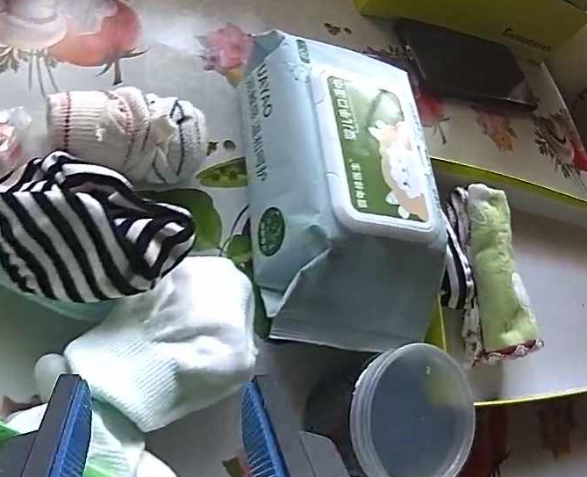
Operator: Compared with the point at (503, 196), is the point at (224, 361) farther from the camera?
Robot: nope
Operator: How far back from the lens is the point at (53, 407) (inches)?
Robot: 3.9
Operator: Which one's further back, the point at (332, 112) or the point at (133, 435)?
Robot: point at (332, 112)
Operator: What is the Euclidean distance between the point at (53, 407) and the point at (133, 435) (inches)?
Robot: 4.2
